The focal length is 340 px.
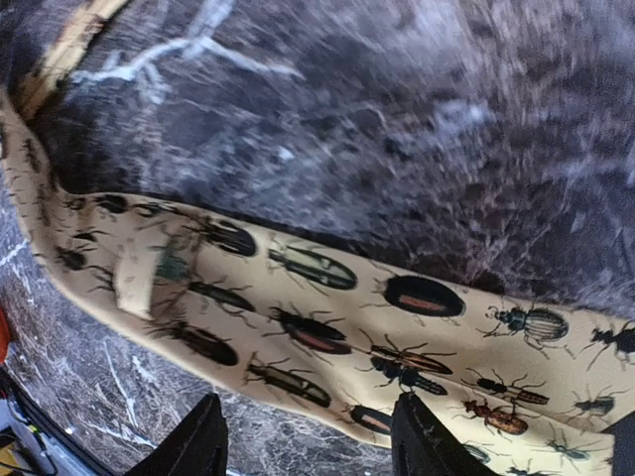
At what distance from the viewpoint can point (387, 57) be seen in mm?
90

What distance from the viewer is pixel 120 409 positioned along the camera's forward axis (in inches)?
7.73

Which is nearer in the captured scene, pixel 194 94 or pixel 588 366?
pixel 588 366

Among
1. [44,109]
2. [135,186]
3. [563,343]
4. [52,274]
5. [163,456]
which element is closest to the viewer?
[163,456]

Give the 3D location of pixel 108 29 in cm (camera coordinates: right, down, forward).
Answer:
(-10.2, -10.7, 13.0)

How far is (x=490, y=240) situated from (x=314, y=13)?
0.090m

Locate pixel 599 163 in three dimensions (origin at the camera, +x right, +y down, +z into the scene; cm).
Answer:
(8.4, -2.2, 7.1)

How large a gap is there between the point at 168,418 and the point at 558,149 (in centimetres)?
22.6

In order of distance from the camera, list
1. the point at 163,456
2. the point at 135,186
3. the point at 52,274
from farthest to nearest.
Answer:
the point at 135,186 > the point at 52,274 > the point at 163,456

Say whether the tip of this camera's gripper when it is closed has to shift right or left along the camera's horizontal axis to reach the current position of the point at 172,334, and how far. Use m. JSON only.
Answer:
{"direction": "left", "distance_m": 0.046}

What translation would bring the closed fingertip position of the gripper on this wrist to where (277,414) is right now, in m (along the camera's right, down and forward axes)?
(-0.014, 0.025, 0.042)

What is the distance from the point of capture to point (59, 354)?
224mm

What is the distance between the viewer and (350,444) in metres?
0.125

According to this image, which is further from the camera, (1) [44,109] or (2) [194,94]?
(1) [44,109]

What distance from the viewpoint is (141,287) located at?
9.7cm

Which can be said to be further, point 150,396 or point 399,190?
point 150,396

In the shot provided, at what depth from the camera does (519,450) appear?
88mm

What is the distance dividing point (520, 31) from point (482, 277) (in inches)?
2.95

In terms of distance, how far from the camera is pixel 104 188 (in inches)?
5.87

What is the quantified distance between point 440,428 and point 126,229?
12.7 cm

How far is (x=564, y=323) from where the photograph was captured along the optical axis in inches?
3.13

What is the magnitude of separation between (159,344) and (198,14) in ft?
0.405

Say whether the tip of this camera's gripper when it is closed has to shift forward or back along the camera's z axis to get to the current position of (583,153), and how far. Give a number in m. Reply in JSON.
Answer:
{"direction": "back", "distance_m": 0.020}

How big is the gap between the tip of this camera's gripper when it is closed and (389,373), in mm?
29

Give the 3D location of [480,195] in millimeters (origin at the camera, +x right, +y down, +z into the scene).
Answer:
(49, -12, 88)

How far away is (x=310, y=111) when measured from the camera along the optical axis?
10.2 cm

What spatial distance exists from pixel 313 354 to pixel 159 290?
5.7cm
